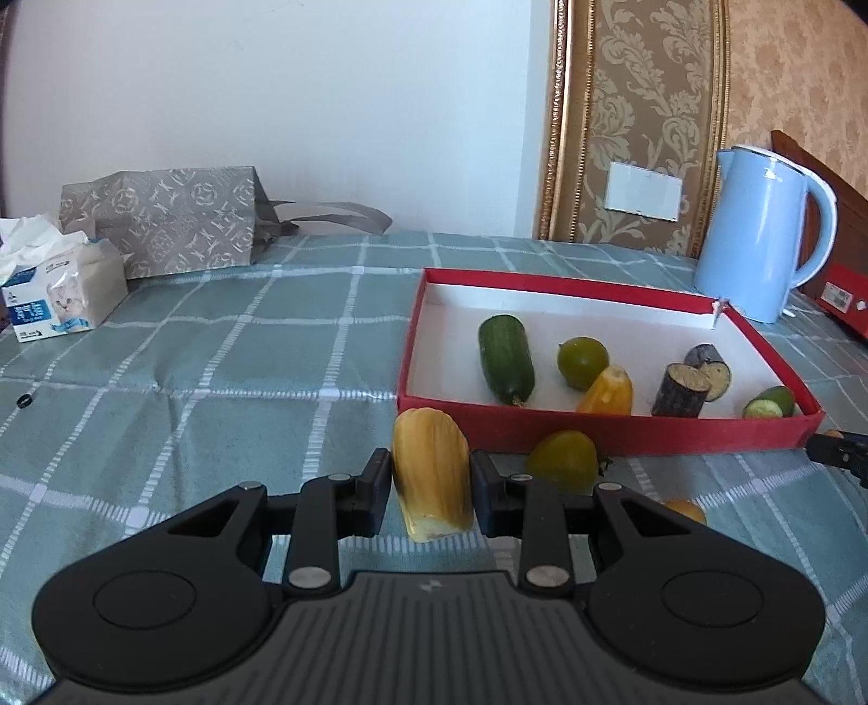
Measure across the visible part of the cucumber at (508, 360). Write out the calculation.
Actual size ≈ 3.1 cm
Edge pixels: (482, 366), (530, 356)
Apparent size = √((530 - 482)² + (366 - 356)²) = 49 px
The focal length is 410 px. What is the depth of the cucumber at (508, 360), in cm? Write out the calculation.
Distance from the camera = focal length · actual size / apparent size = 410 · 3.1 / 49 = 25.9 cm
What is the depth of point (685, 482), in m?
0.196
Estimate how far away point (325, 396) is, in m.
0.249
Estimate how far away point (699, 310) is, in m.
0.354
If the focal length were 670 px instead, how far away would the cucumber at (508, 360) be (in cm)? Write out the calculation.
Distance from the camera = focal length · actual size / apparent size = 670 · 3.1 / 49 = 42.4 cm
